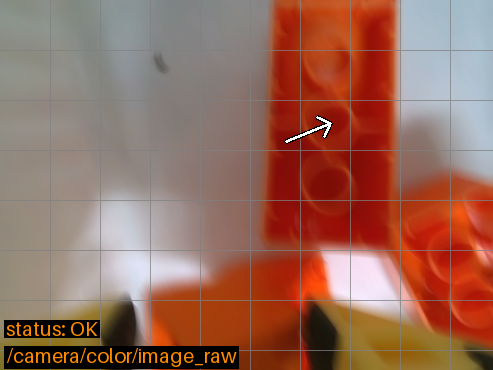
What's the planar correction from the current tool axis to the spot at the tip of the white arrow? Right by 1.1 inches, up by 1.9 inches.
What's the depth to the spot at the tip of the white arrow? 3.5 inches.
